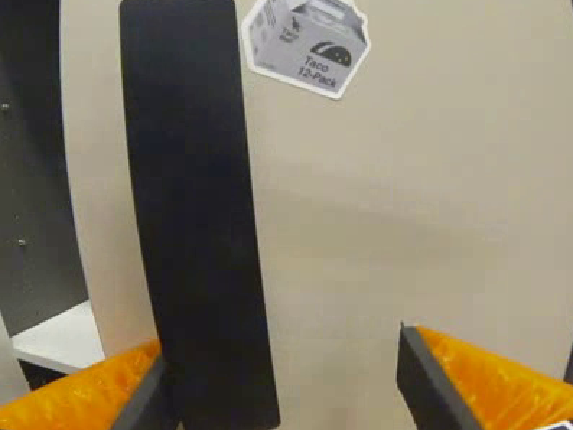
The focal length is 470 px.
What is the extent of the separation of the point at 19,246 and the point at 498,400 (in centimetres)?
44.4

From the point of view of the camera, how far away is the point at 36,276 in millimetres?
433

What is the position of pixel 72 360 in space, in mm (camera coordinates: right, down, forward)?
(-192, 161, 375)

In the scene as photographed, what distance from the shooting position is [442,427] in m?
0.10

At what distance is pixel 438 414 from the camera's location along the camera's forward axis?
4.29 inches

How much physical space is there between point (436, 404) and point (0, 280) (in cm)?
41.5

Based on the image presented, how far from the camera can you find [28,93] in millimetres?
413

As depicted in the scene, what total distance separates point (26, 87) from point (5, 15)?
0.09 m

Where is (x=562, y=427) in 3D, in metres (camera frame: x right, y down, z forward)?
(0.057, 0.055, 0.075)

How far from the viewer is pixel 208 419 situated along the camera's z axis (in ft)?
0.45

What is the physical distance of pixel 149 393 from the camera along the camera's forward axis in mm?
118

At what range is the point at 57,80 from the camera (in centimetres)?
45.7

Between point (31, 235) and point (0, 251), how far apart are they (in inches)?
1.86

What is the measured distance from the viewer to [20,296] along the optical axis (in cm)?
40.9

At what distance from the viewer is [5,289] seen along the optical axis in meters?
0.39

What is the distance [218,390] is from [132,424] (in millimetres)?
39

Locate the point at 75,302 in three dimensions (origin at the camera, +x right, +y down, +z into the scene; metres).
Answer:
(-0.243, 0.126, 0.493)
